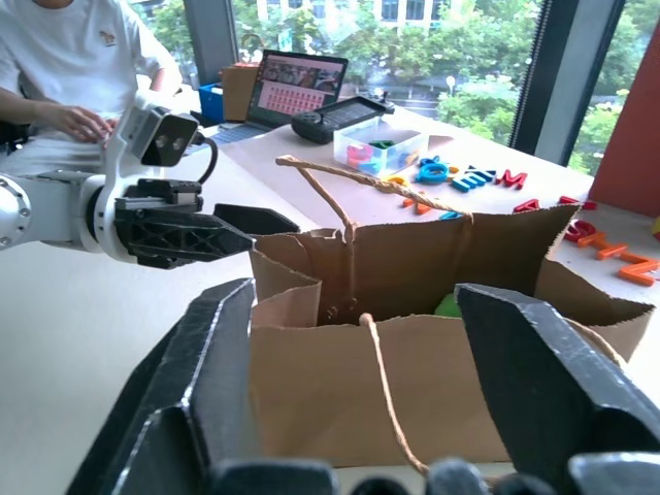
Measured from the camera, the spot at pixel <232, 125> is 110.0 cm away.
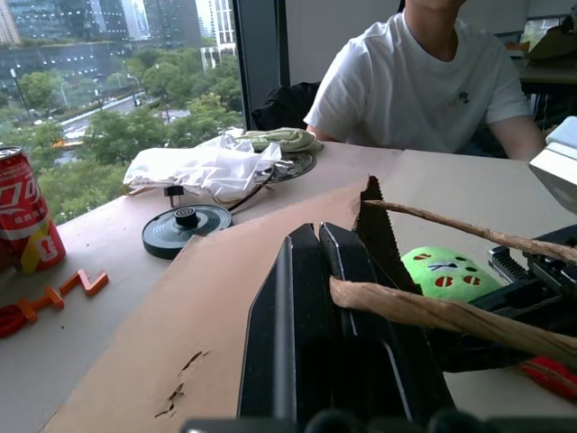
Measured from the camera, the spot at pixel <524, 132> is 78.7 cm away.
